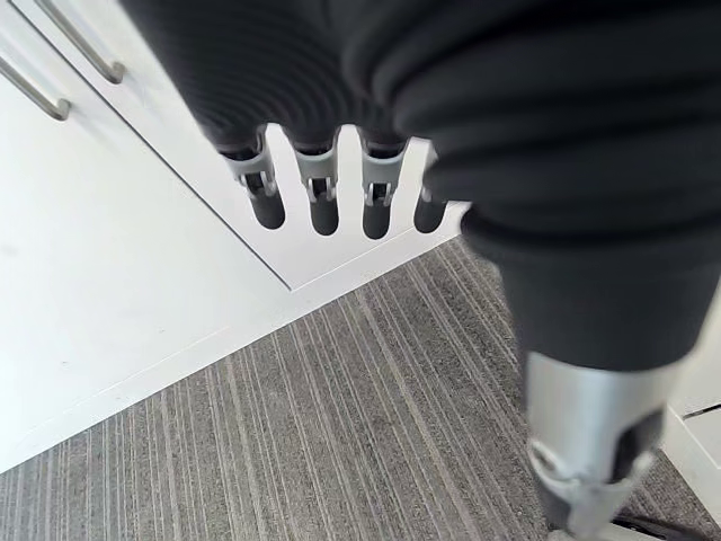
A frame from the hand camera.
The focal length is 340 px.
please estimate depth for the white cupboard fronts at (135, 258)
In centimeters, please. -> It's 55.1 cm away.
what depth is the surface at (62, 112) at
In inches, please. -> Its depth is about 15.4 in.
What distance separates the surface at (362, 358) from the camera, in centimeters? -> Roughly 69.1 cm from the viewpoint.
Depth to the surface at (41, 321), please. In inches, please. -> It's 22.4 in away.
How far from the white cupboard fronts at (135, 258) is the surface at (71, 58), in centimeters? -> I'd say 28.3 cm.
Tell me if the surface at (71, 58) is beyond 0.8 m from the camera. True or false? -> False.
